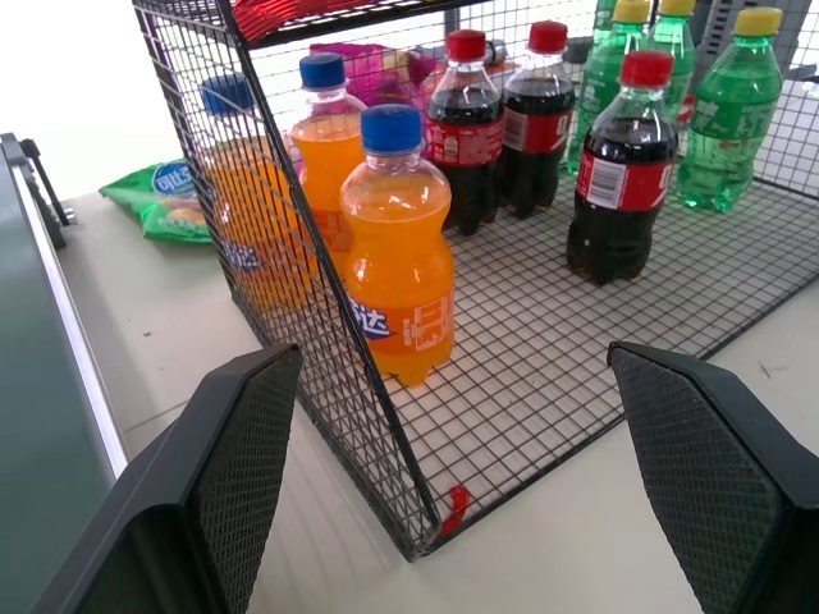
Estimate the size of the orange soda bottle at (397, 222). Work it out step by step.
True span ≈ 14.8 cm
Endpoints: (397, 105), (397, 377)
Apparent span = 377 - 105 = 272 px
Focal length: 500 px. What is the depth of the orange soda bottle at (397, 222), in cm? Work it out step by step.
Distance = focal length · true span / apparent span = 500 · 14.8 / 272 = 27.2 cm
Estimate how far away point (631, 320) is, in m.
0.342
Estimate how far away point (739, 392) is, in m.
0.073
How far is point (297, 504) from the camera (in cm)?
25.0
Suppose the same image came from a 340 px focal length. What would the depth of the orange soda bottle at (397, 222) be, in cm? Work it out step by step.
Distance = focal length · true span / apparent span = 340 · 14.8 / 272 = 18.5 cm
